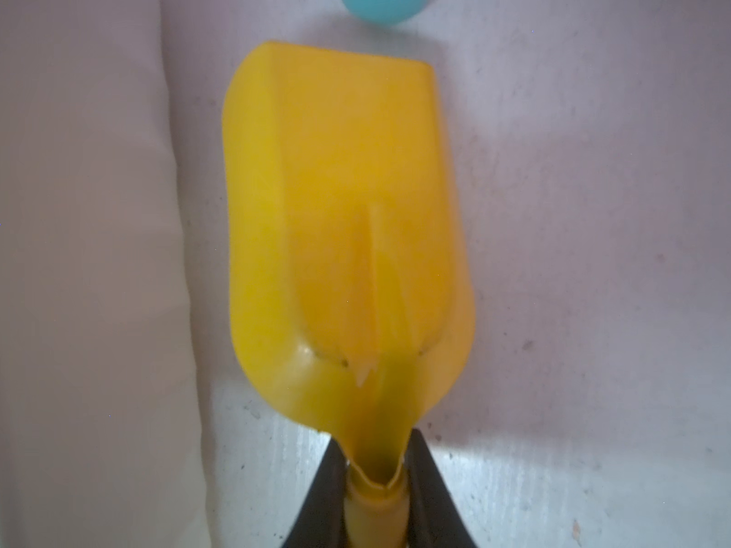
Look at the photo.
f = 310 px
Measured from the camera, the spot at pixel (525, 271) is 10cm away.
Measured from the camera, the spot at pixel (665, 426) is 9cm away.
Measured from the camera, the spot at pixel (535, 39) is 9cm away.
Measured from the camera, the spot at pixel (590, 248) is 9cm away.
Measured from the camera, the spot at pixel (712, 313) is 9cm away.
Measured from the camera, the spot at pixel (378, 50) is 10cm away.
